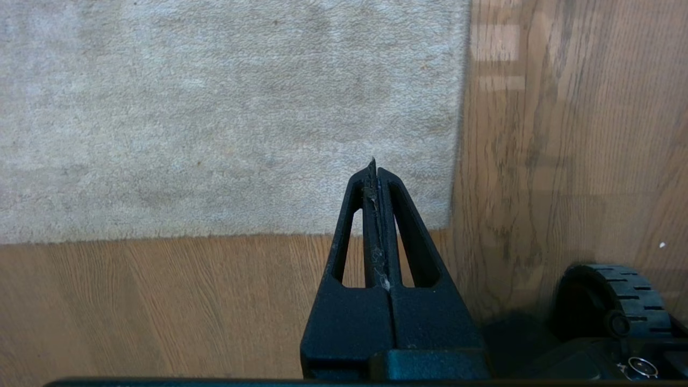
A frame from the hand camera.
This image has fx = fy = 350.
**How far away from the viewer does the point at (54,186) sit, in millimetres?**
500 mm or so.

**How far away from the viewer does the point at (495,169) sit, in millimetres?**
471 mm or so.

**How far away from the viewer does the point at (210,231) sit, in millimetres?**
508 mm or so.

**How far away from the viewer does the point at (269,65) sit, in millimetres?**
419 mm or so.

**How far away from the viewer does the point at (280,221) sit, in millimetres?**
495 mm or so.

